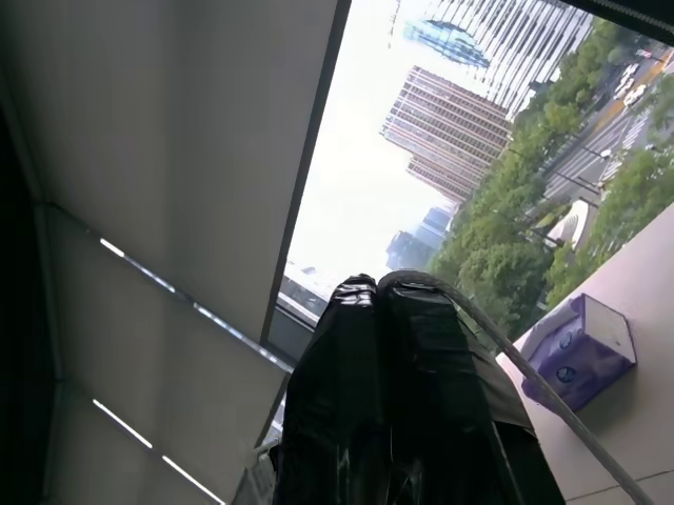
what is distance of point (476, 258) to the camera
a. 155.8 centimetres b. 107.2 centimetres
b.
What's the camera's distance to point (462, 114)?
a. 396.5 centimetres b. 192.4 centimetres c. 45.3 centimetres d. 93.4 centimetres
d.
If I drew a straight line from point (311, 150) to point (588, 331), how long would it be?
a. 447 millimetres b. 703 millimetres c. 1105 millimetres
b.
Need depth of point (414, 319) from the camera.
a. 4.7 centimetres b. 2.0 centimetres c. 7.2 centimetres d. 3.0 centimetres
c.
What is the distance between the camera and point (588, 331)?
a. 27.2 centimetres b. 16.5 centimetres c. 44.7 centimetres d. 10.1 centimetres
c.
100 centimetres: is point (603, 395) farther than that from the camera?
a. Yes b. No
b.
